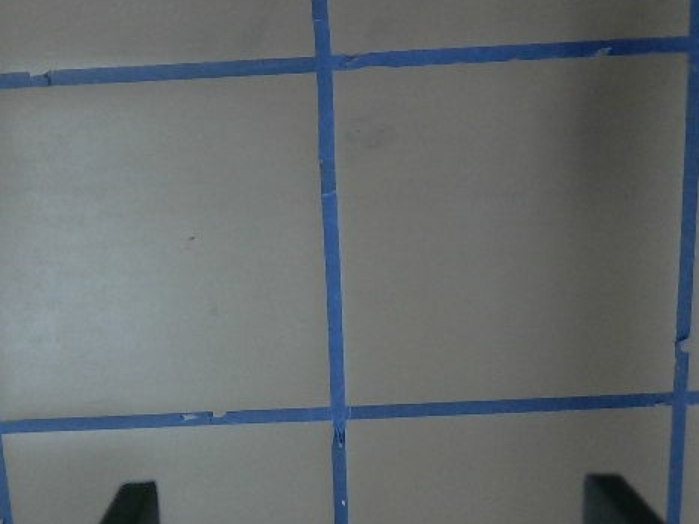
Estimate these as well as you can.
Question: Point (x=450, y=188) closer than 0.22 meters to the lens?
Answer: no

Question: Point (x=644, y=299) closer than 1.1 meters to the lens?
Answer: yes

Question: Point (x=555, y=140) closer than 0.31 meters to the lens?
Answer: no

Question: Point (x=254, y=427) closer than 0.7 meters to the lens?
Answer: yes

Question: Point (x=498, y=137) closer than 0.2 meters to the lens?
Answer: no

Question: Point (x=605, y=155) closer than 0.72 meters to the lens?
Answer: yes

